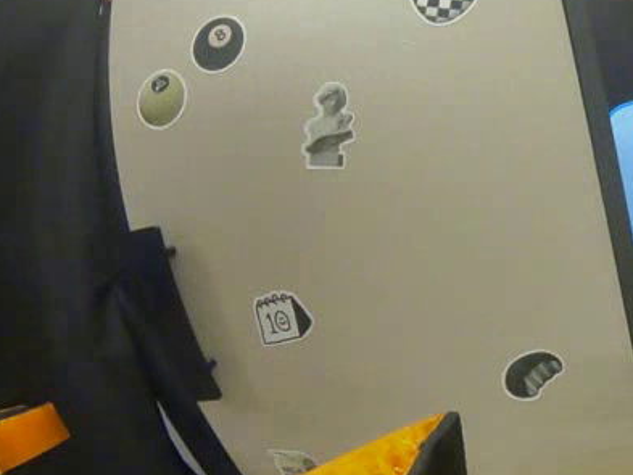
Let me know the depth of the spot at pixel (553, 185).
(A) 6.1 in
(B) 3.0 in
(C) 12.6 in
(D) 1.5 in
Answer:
(C)
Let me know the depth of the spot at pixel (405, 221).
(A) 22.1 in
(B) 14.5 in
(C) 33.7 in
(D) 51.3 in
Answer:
(B)
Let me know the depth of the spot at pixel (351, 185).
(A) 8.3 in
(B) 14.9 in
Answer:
(B)
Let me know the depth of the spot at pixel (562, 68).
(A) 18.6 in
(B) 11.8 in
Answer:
(B)
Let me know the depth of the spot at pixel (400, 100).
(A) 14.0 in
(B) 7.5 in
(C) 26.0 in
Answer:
(A)
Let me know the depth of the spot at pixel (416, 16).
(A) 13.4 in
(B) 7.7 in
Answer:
(A)
